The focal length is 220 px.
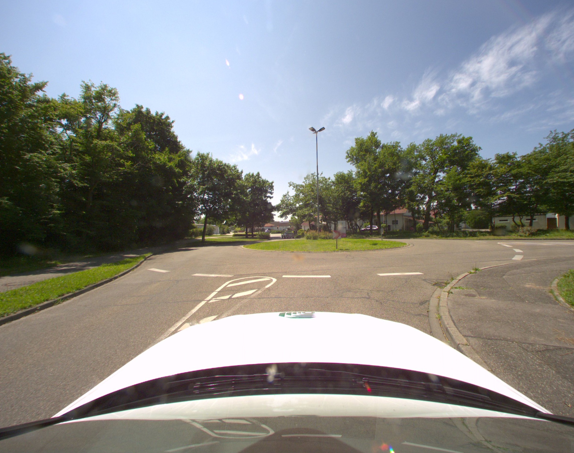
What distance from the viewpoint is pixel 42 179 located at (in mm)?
11808

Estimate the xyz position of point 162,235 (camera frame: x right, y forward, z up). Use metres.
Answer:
(-17.23, 31.45, -1.30)

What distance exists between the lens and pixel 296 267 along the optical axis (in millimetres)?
8357

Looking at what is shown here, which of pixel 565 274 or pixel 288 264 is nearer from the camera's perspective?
pixel 565 274

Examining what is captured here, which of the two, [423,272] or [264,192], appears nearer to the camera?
[423,272]

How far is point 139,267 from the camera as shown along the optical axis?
396 inches

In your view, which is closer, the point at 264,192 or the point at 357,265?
the point at 357,265

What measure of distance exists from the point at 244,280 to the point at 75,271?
25.1ft

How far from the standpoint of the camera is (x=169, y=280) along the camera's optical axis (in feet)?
23.4

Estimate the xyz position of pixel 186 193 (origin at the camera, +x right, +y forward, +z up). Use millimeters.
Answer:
(-11060, 24750, 3550)

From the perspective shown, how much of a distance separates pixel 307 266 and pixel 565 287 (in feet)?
21.0

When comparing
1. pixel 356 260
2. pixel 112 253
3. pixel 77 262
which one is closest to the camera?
pixel 356 260

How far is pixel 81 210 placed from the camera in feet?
53.0

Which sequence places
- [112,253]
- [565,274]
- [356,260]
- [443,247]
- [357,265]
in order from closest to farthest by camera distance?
[565,274] < [357,265] < [356,260] < [443,247] < [112,253]

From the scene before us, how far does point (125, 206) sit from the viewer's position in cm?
1732

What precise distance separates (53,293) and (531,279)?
11502mm

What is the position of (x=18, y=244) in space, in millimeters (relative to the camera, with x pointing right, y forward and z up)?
(-15997, 13745, -1078)

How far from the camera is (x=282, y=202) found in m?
40.9

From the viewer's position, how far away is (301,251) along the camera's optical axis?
516 inches

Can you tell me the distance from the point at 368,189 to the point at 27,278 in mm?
29872

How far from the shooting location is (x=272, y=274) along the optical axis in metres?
7.15

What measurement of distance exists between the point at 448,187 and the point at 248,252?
29207 mm

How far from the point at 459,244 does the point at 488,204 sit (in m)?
13.9
